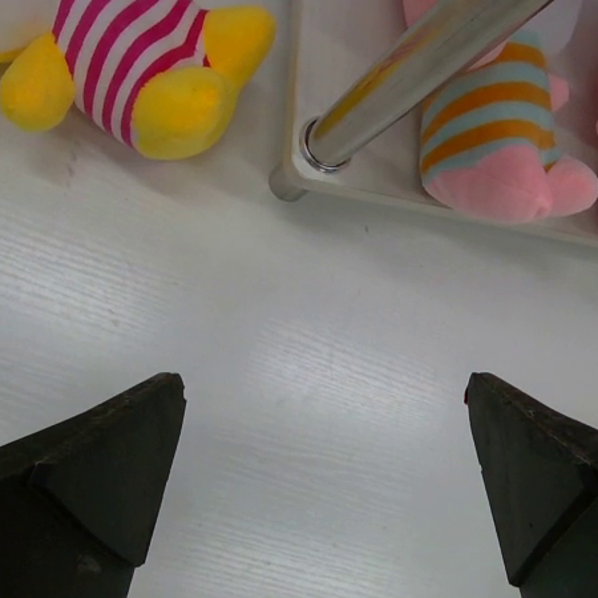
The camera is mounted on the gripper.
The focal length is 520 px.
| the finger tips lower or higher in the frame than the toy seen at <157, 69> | lower |
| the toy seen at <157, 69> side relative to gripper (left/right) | left |
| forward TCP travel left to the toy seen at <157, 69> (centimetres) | 16.0 |
